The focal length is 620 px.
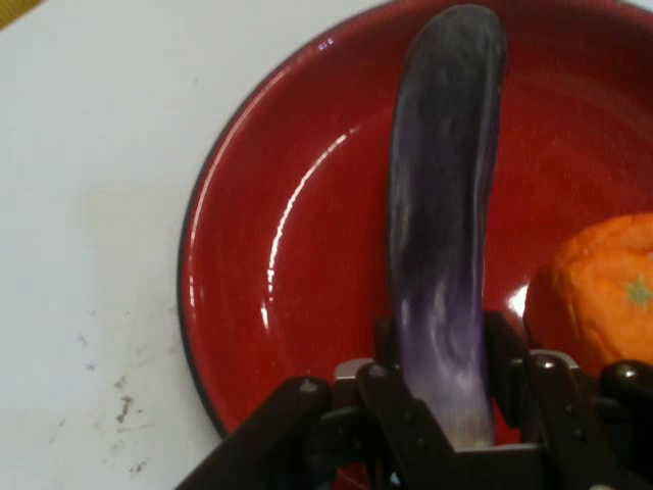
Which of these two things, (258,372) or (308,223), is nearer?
(258,372)

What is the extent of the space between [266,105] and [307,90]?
0.022m

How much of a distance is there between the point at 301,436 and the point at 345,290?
0.148m

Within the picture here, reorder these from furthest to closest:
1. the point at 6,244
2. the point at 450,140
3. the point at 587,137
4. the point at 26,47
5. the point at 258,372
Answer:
the point at 26,47 > the point at 6,244 > the point at 587,137 > the point at 258,372 > the point at 450,140

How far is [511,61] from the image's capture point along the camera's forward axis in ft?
0.952

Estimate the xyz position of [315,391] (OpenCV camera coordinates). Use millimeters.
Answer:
(-2, 32, 134)

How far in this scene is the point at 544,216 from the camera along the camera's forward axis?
0.882ft

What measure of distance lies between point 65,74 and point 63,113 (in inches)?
1.09

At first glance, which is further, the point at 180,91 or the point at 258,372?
the point at 180,91

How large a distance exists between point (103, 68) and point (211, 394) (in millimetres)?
213

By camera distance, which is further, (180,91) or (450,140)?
(180,91)

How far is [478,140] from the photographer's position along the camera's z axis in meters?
0.187

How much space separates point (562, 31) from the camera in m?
0.275

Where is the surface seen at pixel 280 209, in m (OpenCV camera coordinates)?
(-0.022, -0.016, 0.287)

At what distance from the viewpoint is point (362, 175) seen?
29.0cm

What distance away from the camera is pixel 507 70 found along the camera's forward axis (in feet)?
0.960

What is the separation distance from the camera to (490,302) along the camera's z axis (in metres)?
0.258

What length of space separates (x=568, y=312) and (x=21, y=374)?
237mm

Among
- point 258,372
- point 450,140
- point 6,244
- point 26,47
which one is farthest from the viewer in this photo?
point 26,47

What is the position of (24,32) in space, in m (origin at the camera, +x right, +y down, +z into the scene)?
(-0.181, -0.127, 0.374)

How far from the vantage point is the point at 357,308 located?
26.6 cm

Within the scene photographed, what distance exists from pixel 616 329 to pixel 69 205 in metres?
0.258

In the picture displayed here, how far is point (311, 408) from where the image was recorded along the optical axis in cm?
12.7
